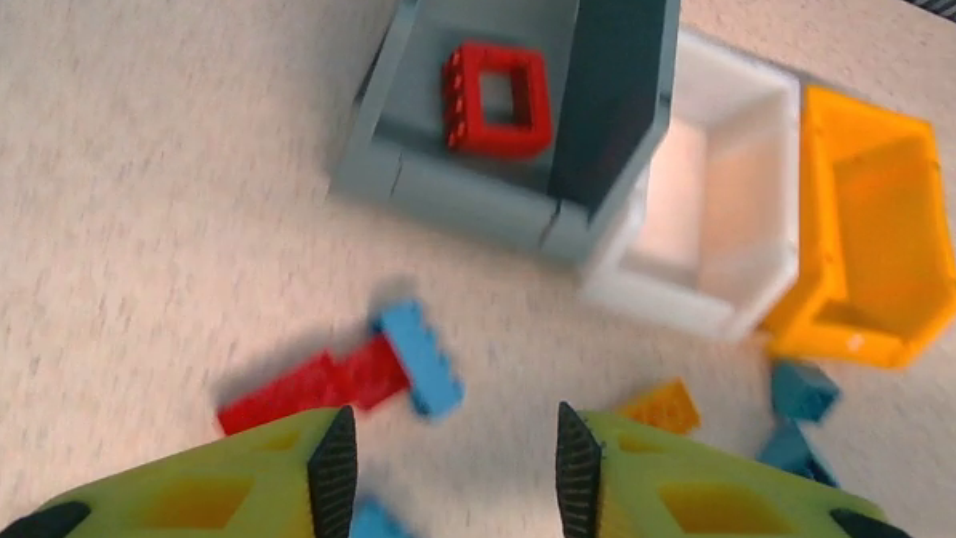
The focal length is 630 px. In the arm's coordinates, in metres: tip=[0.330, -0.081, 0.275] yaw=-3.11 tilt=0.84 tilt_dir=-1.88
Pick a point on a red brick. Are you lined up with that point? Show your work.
Red brick: at (313, 388)
Going straight down, the gripper lands at: (287, 416)
Gap right in the image ≈ 0.009 m
Gap up in the image ≈ 0.014 m
Image right, in the arm's axes = (cos(yaw), sin(yaw)) = (cos(-3.11), sin(-3.11)) = (-1.000, -0.032)
Image up, in the arm's axes = (-sin(yaw), cos(yaw)) = (0.032, -1.000)
Move = gap right * image right + gap up * image up = 0.009 * (-1.000, -0.032) + 0.014 * (0.032, -1.000) = (-0.009, -0.014) m
Target = tip + move = (0.330, -0.081) + (-0.009, -0.014) = (0.321, -0.095) m
Distance to move = sqrt((-0.009)^2 + (-0.014)^2) = 0.017 m
Lined up (within 0.02 m)? 0.017 < 0.02, so yes
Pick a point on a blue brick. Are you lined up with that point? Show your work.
Blue brick: at (420, 354)
Going straight down, the gripper lands at: (287, 416)
Gap right in the image ≈ 0.064 m
Gap up in the image ≈ 0.032 m
Image right, in the arm's axes = (cos(yaw), sin(yaw)) = (cos(-3.11), sin(-3.11)) = (-1.000, -0.032)
Image up, in the arm's axes = (-sin(yaw), cos(yaw)) = (0.032, -1.000)
Move = gap right * image right + gap up * image up = 0.064 * (-1.000, -0.032) + 0.032 * (0.032, -1.000) = (-0.063, -0.034) m
Target = tip + move = (0.330, -0.081) + (-0.063, -0.034) = (0.267, -0.115) m
Distance to move = sqrt((-0.063)^2 + (-0.034)^2) = 0.072 m
Lined up (within 0.02 m)? 0.072 >= 0.02, so no
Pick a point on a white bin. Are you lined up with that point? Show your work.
White bin: at (702, 220)
Going straight down, the gripper lands at: (287, 416)
Gap right in the image ≈ 0.289 m
Gap up in the image ≈ 0.139 m
Image right, in the arm's axes = (cos(yaw), sin(yaw)) = (cos(-3.11), sin(-3.11)) = (-1.000, -0.032)
Image up, in the arm's axes = (-sin(yaw), cos(yaw)) = (0.032, -1.000)
Move = gap right * image right + gap up * image up = 0.289 * (-1.000, -0.032) + 0.139 * (0.032, -1.000) = (-0.285, -0.148) m
Target = tip + move = (0.330, -0.081) + (-0.285, -0.148) = (0.045, -0.229) m
Distance to move = sqrt((-0.285)^2 + (-0.148)^2) = 0.321 m
Lined up (within 0.02 m)? 0.321 >= 0.02, so no
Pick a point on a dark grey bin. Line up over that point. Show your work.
Dark grey bin: at (638, 5)
Going straight down, the gripper lands at: (287, 416)
Gap right in the image ≈ 0.181 m
Gap up in the image ≈ 0.239 m
Image right, in the arm's axes = (cos(yaw), sin(yaw)) = (cos(-3.11), sin(-3.11)) = (-1.000, -0.032)
Image up, in the arm's axes = (-sin(yaw), cos(yaw)) = (0.032, -1.000)
Move = gap right * image right + gap up * image up = 0.181 * (-1.000, -0.032) + 0.239 * (0.032, -1.000) = (-0.173, -0.245) m
Target = tip + move = (0.330, -0.081) + (-0.173, -0.245) = (0.157, -0.326) m
Distance to move = sqrt((-0.173)^2 + (-0.245)^2) = 0.300 m
Lined up to begin with (within 0.02 m)? 0.300 >= 0.02, so no
